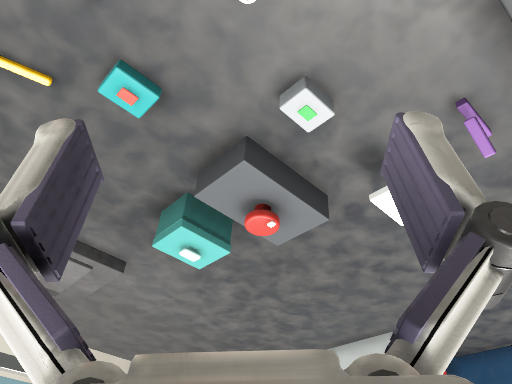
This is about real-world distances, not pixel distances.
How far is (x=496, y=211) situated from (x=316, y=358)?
0.060 m

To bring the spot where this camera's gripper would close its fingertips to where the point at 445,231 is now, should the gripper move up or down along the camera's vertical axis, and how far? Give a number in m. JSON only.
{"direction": "down", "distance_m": 0.025}

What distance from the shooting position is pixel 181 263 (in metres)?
0.765

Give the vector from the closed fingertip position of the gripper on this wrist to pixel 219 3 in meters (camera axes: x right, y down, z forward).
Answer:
(-0.030, -0.163, 0.252)

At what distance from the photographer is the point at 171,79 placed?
0.455 metres

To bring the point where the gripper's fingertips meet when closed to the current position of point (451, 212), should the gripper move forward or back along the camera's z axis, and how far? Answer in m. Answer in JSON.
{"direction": "back", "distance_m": 0.039}

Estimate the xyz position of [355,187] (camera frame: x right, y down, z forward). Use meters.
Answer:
(0.140, -0.006, 0.575)

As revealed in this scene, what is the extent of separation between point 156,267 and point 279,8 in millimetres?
550

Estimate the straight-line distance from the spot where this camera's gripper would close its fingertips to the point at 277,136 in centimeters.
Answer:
38.0

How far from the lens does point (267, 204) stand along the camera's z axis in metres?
0.543

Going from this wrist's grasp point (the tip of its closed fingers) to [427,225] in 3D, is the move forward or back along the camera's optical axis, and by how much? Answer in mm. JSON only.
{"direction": "back", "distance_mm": 29}

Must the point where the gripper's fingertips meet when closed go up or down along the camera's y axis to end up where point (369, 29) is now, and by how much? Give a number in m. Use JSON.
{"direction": "up", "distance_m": 0.143}

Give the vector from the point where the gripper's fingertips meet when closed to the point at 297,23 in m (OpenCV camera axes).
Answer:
(0.045, -0.148, 0.262)

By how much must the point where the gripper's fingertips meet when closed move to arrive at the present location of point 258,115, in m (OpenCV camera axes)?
(0.008, -0.076, 0.352)

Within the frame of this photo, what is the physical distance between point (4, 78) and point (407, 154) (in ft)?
1.627

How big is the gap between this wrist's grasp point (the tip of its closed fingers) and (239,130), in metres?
0.376

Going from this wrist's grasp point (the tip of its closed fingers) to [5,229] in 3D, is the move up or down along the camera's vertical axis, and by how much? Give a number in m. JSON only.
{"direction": "down", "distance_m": 0.024}

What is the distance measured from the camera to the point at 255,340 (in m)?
1.041

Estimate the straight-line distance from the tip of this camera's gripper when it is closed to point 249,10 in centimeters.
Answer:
30.0

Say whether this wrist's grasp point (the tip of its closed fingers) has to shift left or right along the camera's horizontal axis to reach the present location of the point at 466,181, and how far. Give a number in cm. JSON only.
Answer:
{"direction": "right", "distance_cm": 5.8}
